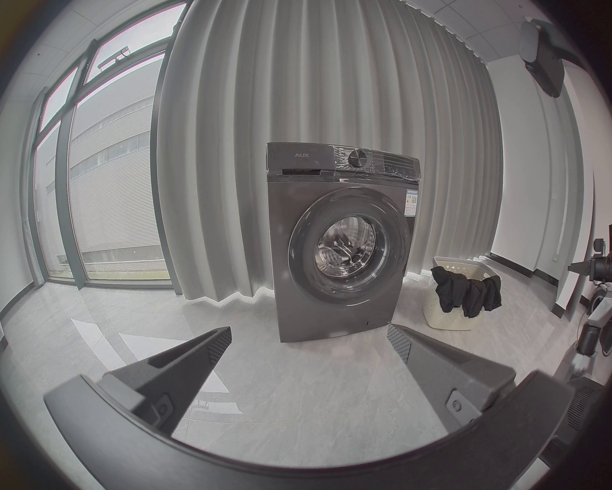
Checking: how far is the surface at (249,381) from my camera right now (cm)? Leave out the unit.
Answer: 52.7
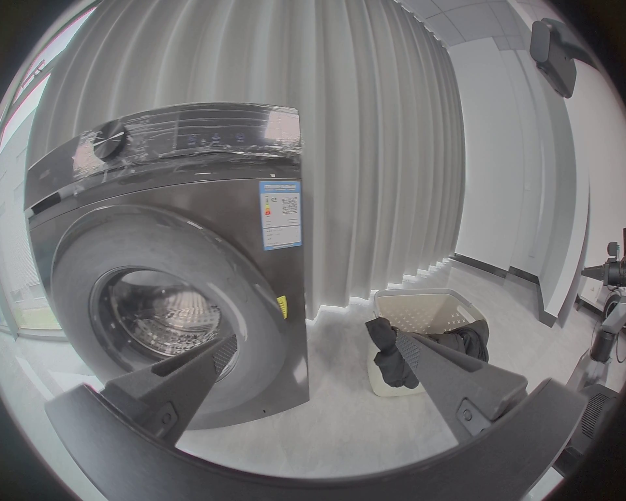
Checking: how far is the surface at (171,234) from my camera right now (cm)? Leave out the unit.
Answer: 17.8
